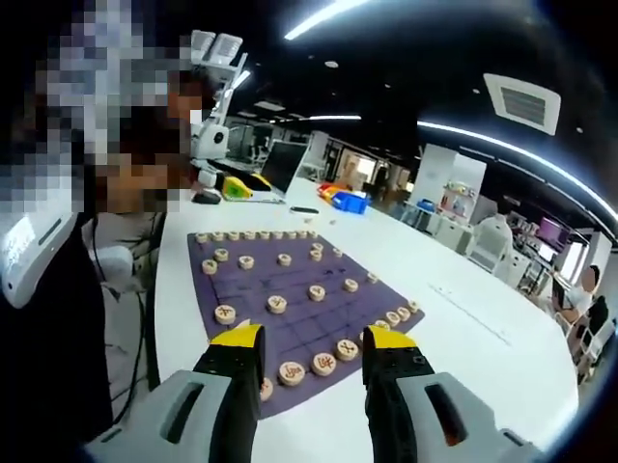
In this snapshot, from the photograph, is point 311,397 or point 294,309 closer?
point 311,397

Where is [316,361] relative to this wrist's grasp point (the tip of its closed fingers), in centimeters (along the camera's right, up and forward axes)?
(-0.8, -9.0, 7.1)

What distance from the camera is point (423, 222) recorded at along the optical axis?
4031 mm

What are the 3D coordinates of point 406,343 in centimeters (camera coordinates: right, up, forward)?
(4.7, -5.7, 8.5)

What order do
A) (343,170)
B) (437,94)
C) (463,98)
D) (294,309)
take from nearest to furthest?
1. (294,309)
2. (463,98)
3. (437,94)
4. (343,170)

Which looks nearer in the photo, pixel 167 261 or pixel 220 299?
pixel 220 299

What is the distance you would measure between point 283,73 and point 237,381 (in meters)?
4.427

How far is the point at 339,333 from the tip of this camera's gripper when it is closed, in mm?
163

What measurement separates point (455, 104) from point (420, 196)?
9.609 feet

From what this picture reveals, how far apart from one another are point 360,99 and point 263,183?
14.086 ft

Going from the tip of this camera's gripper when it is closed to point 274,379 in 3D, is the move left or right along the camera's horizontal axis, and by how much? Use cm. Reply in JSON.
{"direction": "left", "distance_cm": 5.2}

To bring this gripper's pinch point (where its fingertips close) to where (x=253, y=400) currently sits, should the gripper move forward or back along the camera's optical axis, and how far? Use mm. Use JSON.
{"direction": "back", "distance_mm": 73}

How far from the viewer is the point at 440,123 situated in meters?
3.024

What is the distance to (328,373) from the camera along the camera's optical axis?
19.0 cm

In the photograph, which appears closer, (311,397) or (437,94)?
(311,397)

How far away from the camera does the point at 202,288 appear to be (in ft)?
0.874

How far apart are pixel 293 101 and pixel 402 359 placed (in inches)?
223.41

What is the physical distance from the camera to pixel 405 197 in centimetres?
521.0

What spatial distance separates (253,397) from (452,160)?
565.7 centimetres

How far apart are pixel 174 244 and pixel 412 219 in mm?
4415

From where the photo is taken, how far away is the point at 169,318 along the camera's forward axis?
19.4 centimetres

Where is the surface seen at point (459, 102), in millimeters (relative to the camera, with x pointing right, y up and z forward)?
(2195, 1973, 1983)

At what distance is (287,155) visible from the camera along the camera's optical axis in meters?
0.882

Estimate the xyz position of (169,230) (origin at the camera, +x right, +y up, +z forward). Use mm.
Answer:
(-331, 8, 385)

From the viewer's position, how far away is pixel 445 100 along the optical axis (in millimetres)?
2155

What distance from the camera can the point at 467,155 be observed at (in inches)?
152.19

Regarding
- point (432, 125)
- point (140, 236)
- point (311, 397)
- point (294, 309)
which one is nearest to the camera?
point (311, 397)
